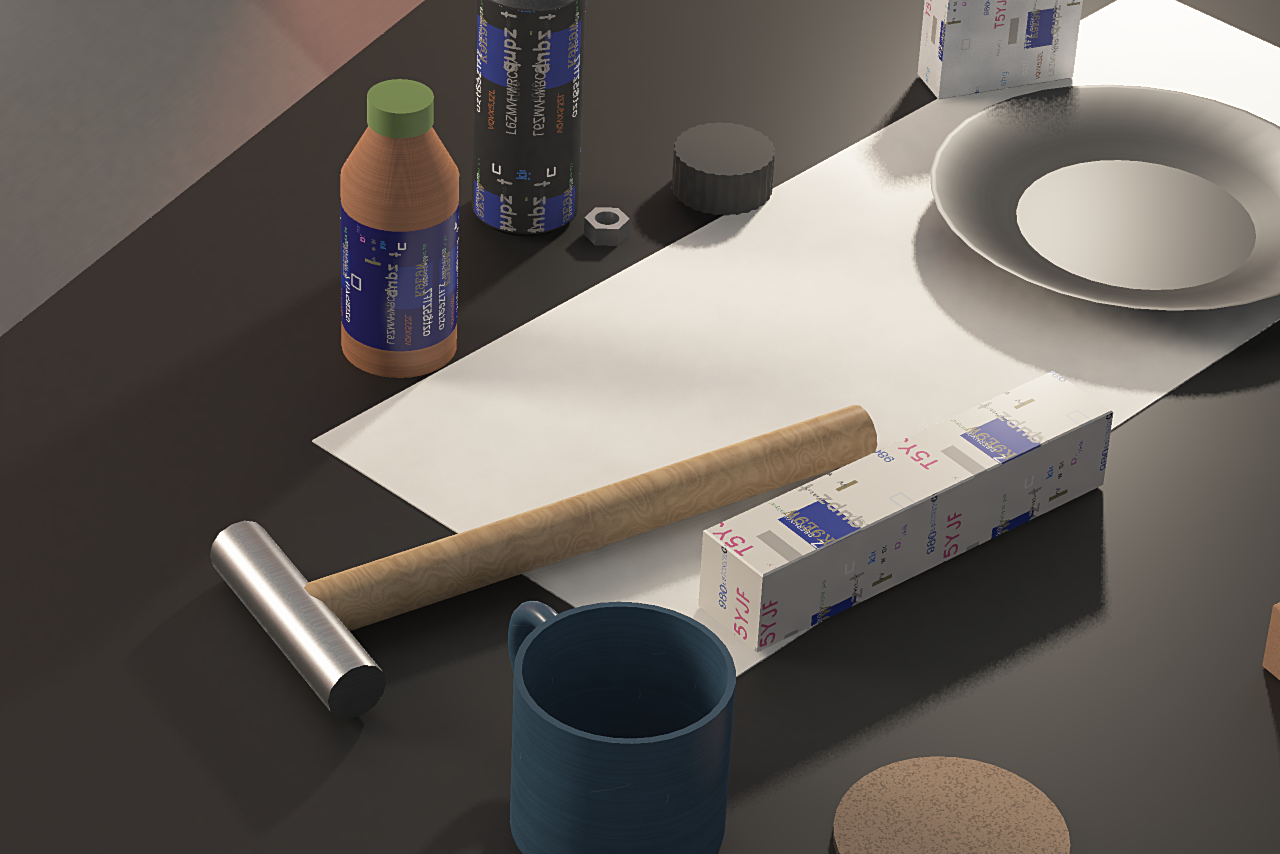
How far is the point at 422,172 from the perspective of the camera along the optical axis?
169.3 cm

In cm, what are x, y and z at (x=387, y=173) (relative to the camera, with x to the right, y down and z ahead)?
(-11.4, -11.4, 169.1)

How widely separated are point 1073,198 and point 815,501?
1.134ft

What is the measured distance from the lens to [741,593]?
1.586 metres

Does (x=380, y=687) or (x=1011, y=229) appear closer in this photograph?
(x=380, y=687)

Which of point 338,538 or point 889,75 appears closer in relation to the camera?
point 338,538

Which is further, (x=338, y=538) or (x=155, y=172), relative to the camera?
(x=155, y=172)

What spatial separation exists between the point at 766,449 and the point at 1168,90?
0.395 m

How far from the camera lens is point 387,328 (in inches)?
68.17

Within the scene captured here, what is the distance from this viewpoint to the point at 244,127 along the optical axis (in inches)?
127.70

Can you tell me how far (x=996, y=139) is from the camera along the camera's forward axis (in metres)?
1.911

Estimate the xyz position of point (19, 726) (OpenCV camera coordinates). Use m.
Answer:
(-0.254, 0.122, 1.536)

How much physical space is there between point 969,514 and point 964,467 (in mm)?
22

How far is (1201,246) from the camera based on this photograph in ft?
6.098

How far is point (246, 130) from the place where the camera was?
3240mm

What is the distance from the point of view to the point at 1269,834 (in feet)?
4.968

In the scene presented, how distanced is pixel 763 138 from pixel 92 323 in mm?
353
